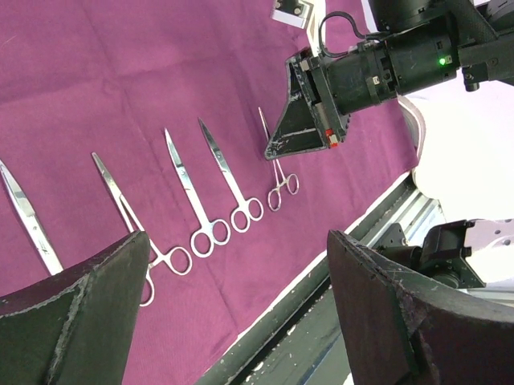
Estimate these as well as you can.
Question: What side-to-side motion aligns the claw with the purple cloth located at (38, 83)?
Answer: About 162 millimetres to the left, I think.

Question: How deep is the purple cloth relative to the fingertips, in the gripper's pointing direction?
Answer: About 167 millimetres, forward only.

